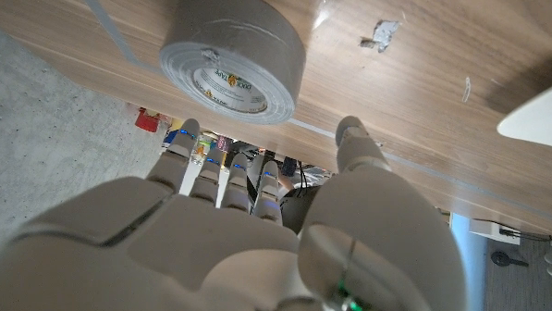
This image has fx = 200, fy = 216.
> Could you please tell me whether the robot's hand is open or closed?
It is open.
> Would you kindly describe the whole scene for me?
A light-coloured robotic hand with its fingers extended reaches towards a wooden surface, where a roll of grey duct tape is resting. A small silvery scrap lies on the wood nearby, and part of a white object shows at the right edge. Beyond the edge of the surface there is a grey floor and a jumble of colourful items.
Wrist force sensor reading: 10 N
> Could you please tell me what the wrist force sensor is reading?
10 N
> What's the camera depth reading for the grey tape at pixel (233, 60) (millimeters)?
161 millimetres.
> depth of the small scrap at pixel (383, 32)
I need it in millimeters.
163 millimetres.
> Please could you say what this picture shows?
The picture shows a robotic hand reaching towards a roll of grey duct tape on a wooden surface, with assorted clutter in the background.
